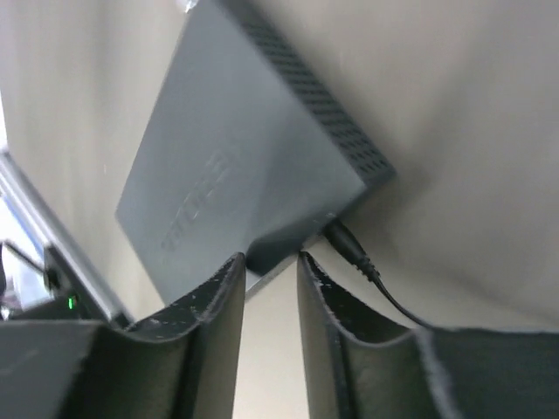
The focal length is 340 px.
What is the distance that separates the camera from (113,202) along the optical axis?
281mm

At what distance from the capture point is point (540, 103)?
0.296 ft

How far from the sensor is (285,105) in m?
0.11

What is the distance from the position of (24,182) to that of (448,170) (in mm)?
533

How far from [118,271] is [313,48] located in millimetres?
270

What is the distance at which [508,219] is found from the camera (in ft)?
0.33

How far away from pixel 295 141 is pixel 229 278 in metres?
0.05

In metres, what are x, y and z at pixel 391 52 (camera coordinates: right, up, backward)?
(0.037, 0.052, -0.111)

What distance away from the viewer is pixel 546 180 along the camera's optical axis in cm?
9.4

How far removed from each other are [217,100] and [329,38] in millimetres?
48

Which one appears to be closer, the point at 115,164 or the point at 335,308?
the point at 335,308

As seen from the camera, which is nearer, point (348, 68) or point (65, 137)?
point (348, 68)

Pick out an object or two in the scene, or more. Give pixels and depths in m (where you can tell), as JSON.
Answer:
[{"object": "switch", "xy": [237, 167], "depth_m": 0.135}, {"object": "black cord plug", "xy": [348, 245]}]

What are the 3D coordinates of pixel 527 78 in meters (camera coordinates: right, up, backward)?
(0.067, 0.036, -0.091)

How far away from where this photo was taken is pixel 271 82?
11.6cm

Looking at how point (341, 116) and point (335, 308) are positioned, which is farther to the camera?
point (341, 116)

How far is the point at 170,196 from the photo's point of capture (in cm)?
17.1

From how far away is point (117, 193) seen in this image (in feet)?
0.90
